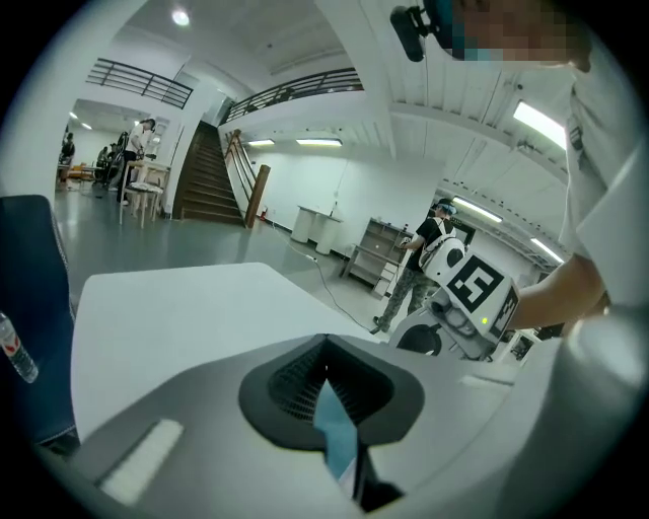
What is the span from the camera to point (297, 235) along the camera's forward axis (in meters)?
3.33

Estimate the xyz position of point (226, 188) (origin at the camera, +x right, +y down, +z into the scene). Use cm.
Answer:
(-220.9, -162.0, 296.8)

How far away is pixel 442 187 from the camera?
2.86 meters

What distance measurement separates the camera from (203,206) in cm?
220.5

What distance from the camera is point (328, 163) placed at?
330.2 cm

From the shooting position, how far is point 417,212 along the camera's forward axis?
258.8cm

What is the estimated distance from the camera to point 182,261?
1020 millimetres

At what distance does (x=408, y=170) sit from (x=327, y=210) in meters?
1.91

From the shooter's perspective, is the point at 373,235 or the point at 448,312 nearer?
the point at 448,312

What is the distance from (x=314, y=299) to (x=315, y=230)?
10.352ft

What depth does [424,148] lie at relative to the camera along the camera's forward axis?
6.985ft

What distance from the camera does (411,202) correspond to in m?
2.62

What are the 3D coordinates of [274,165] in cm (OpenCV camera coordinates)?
(-145.2, -274.7, 398.5)

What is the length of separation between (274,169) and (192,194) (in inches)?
101.35

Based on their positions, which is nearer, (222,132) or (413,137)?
(413,137)

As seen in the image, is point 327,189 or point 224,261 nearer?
point 224,261

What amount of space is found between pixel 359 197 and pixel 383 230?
902 millimetres
